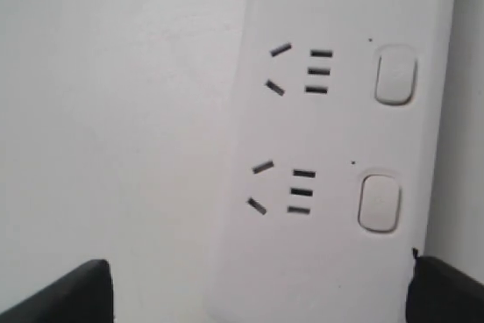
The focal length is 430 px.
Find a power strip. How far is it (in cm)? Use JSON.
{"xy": [339, 87], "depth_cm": 14.2}
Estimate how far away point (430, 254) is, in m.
0.162
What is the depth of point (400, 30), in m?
0.141
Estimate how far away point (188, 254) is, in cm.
17.8
